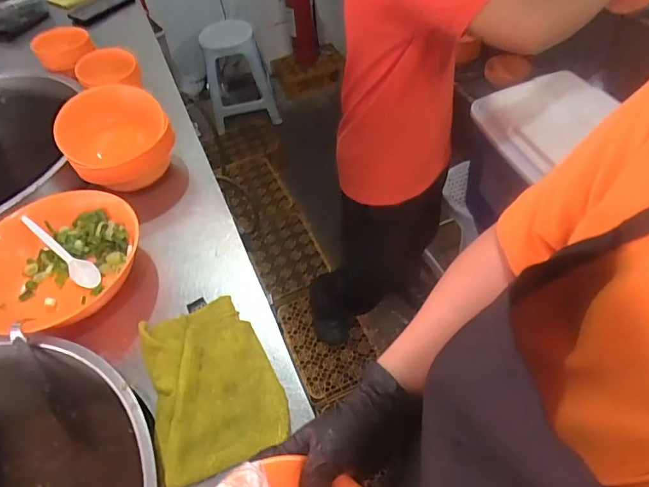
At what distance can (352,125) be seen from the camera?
0.99 metres

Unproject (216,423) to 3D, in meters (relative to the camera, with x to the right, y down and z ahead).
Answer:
(-0.114, 0.192, 0.486)

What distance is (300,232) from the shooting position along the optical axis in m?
1.91

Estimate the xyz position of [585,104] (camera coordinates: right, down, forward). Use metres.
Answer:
(0.618, -0.329, 1.034)

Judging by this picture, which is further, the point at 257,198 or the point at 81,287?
the point at 257,198

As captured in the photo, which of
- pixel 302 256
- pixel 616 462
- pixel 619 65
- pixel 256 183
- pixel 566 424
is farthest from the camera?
pixel 256 183

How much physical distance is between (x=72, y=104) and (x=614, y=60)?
1.35 m

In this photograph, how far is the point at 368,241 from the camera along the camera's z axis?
123.7cm

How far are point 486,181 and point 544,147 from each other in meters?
0.23

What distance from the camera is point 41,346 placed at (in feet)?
1.78

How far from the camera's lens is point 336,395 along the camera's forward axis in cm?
143.0

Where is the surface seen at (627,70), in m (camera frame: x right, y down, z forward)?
(0.865, -0.495, 1.244)

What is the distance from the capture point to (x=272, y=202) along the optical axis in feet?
6.76

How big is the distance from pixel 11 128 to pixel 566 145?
128.4 cm

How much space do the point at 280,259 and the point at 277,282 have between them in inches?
5.08

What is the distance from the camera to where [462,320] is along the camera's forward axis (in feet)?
1.25

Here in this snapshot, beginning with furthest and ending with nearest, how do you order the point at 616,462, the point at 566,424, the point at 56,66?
the point at 56,66, the point at 566,424, the point at 616,462

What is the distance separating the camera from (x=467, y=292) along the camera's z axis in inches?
15.41

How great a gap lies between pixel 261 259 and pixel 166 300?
1.22 meters

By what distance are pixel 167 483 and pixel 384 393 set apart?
24.9cm

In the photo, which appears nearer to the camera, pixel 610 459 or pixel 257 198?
pixel 610 459

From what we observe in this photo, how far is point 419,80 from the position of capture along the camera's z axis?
0.92m

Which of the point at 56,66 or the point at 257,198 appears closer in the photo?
the point at 56,66
